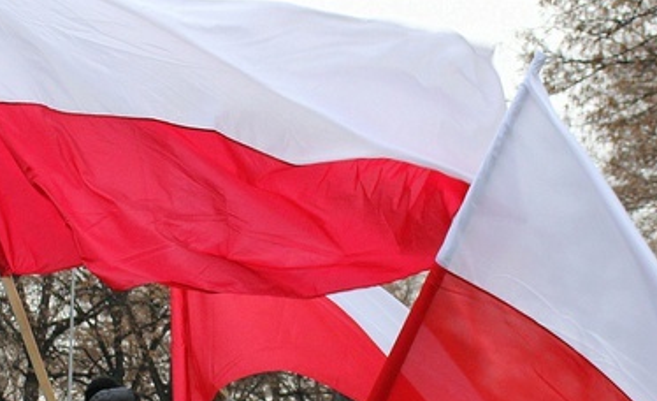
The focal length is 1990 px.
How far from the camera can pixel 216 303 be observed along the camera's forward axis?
9.30 meters

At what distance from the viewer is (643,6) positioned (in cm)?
2828

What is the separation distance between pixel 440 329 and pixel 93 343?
39.2 meters

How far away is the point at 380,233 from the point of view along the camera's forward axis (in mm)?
7162

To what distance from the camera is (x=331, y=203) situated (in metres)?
7.16

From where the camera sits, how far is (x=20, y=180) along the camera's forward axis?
288 inches

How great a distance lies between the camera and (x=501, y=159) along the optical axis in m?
6.31

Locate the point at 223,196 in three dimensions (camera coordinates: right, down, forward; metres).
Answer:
(-0.38, -0.02, 7.23)

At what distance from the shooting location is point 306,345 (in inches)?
364

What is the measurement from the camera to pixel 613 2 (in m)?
24.3

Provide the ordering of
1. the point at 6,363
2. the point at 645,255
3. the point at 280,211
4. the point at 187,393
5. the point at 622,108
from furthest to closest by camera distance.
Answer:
the point at 6,363
the point at 622,108
the point at 187,393
the point at 280,211
the point at 645,255

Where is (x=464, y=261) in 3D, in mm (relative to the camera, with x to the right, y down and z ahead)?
(431, 192, 6330)

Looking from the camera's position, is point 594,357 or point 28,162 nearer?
point 594,357

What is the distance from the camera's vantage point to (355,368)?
9104 mm

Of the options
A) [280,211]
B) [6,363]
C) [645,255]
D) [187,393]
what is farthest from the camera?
[6,363]

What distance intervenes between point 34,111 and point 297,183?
1008 millimetres

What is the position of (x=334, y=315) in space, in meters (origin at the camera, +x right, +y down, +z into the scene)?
(0.03, 0.53, 9.19)

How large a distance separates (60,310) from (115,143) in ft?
117

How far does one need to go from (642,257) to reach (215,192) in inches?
71.9

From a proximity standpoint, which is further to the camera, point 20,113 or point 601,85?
point 601,85

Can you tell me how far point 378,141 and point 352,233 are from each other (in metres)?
0.34

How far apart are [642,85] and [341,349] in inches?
798
